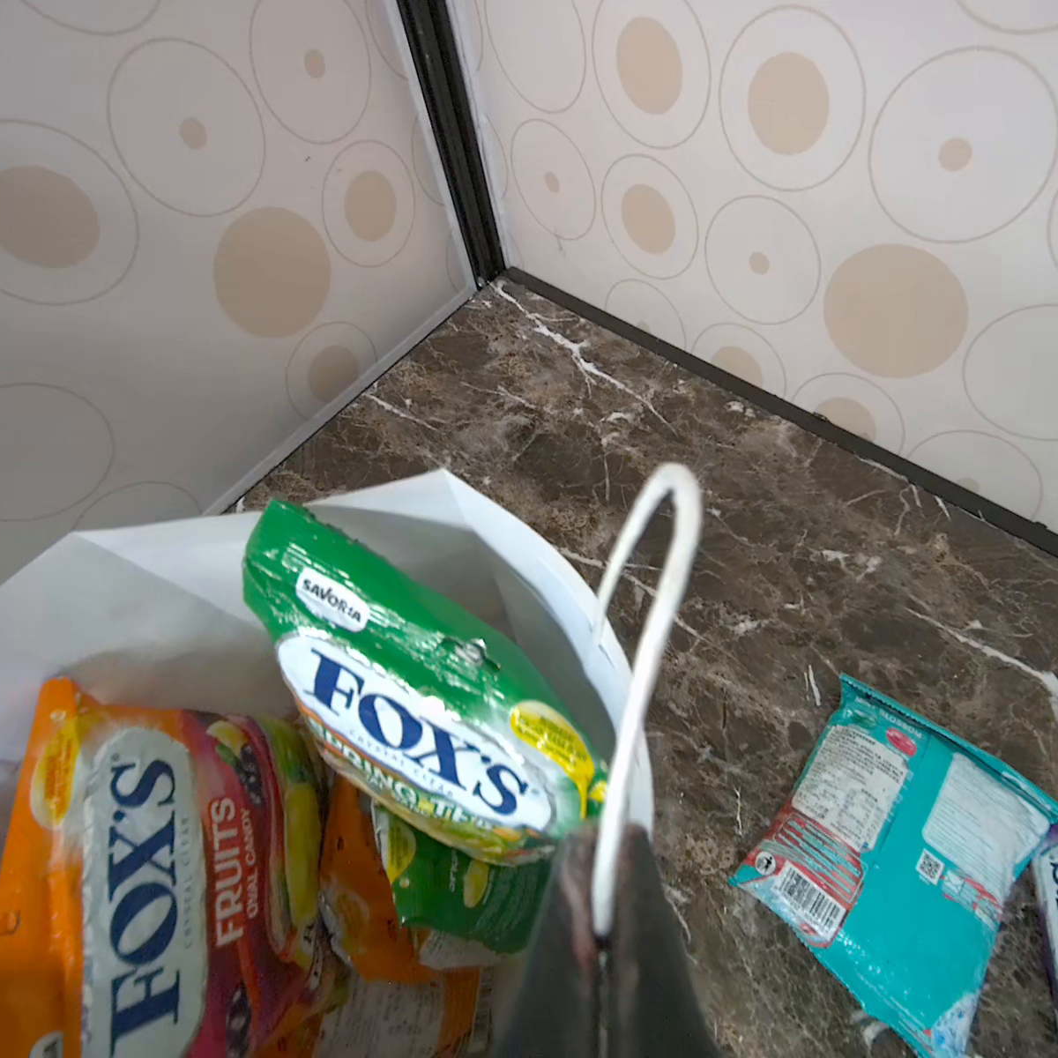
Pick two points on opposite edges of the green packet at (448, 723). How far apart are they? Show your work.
Actual span: about 12.1 cm
Endpoints: (244, 588), (586, 815)
Span in pixels = sqrt((586 - 244)^2 + (815 - 588)^2) = 410 px
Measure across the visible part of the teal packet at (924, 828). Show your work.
Actual span: about 14.7 cm
Endpoints: (841, 980), (970, 745)
Span in pixels = sqrt((970 - 841)^2 + (980 - 745)^2) = 268 px
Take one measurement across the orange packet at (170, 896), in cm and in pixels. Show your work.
Actual span: about 11.7 cm
Endpoints: (1, 864), (322, 925)
Span in pixels = sqrt((322 - 1)^2 + (925 - 864)^2) = 327 px
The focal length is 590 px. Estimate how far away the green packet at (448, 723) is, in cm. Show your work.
Distance from the camera = focal length * actual span / span in pixels = 590 * 12.1 / 410 = 17.4 cm
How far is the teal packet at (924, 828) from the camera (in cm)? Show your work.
Distance from the camera = focal length * actual span / span in pixels = 590 * 14.7 / 268 = 32.4 cm
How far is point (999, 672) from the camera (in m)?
0.41
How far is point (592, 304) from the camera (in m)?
0.65
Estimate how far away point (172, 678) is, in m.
0.23
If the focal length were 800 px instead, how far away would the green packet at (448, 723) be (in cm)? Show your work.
Distance from the camera = focal length * actual span / span in pixels = 800 * 12.1 / 410 = 23.6 cm
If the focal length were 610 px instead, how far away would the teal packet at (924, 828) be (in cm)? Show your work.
Distance from the camera = focal length * actual span / span in pixels = 610 * 14.7 / 268 = 33.5 cm
